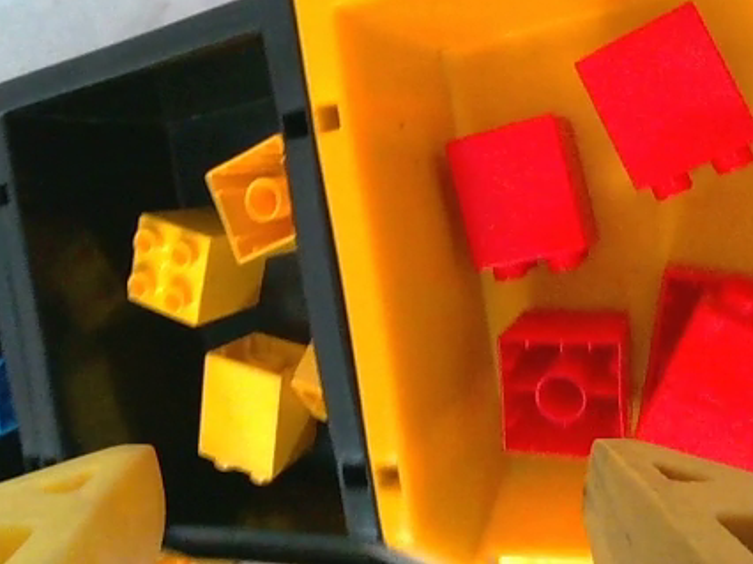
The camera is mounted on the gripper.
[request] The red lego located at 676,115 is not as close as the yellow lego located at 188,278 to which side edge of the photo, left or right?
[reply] Left.
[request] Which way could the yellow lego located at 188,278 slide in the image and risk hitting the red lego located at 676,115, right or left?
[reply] Right.
